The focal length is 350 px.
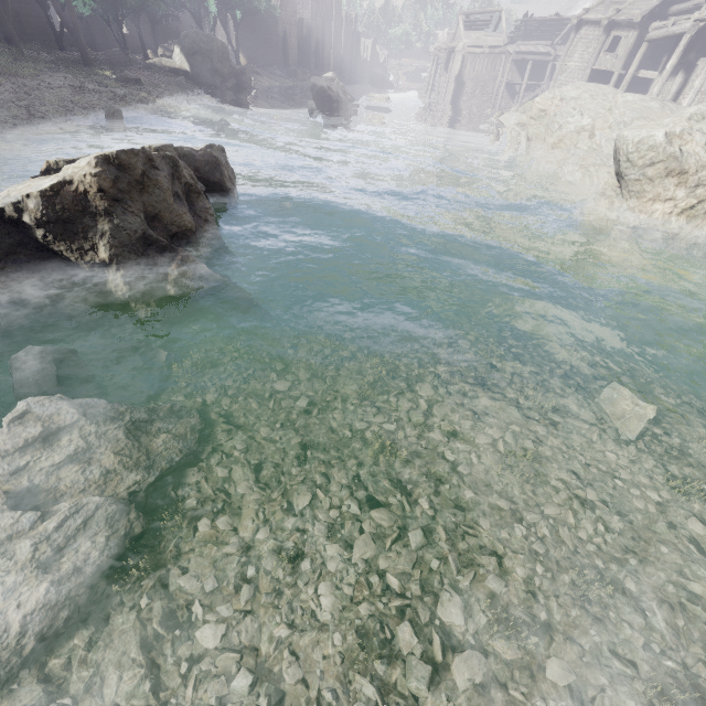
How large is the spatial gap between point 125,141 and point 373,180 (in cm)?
949

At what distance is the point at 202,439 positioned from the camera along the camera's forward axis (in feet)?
13.9

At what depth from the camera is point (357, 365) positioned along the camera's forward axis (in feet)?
17.7

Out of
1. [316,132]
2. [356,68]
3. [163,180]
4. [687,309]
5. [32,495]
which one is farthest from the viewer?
[356,68]

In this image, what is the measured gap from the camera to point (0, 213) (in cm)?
404

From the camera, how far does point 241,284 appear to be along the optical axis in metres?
5.99

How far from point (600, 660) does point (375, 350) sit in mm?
4137

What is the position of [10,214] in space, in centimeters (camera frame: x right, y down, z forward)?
(-393, -159, 405)

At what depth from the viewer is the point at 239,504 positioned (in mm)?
3688

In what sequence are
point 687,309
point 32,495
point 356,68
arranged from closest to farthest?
1. point 32,495
2. point 687,309
3. point 356,68

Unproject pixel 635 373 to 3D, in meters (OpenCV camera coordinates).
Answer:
(4.59, 0.33, 5.73)

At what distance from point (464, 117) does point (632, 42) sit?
1520 centimetres

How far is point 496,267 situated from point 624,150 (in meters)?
4.39

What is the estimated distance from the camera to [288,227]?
906 centimetres

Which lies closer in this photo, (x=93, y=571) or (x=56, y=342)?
(x=93, y=571)

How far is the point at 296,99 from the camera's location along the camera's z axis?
3825cm

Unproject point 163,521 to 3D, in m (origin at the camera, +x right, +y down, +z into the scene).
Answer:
(-1.88, 1.67, 3.50)

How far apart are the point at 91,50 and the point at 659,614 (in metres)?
57.0

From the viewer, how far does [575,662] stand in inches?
109

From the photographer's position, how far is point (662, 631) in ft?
9.65

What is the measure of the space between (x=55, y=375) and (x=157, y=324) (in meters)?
1.68

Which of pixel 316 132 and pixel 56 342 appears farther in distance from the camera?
pixel 316 132

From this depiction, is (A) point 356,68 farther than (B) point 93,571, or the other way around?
(A) point 356,68
